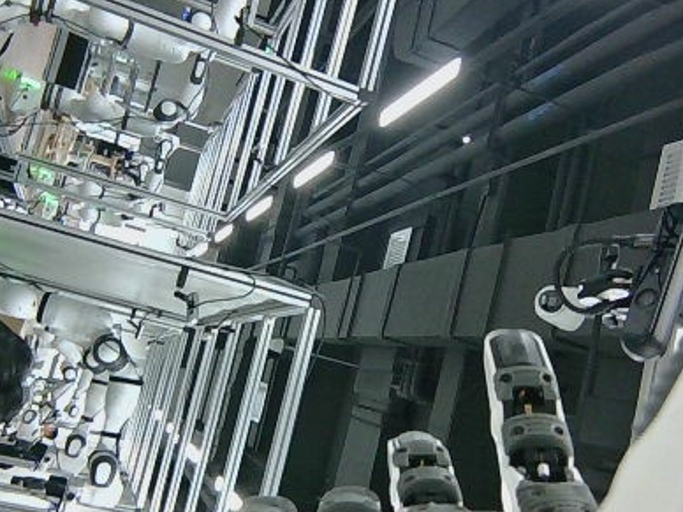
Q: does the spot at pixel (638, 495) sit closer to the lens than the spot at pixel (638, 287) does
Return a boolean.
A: true
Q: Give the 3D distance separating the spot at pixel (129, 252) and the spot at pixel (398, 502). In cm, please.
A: approximately 202.3 cm
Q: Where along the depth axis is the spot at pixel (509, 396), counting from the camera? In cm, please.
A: approximately 24.7 cm
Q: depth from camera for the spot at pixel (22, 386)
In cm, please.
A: approximately 122.1 cm
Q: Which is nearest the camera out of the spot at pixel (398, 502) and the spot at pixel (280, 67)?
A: the spot at pixel (398, 502)
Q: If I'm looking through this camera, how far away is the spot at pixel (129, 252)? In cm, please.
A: approximately 218.5 cm
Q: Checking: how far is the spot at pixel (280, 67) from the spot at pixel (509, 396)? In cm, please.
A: approximately 222.2 cm
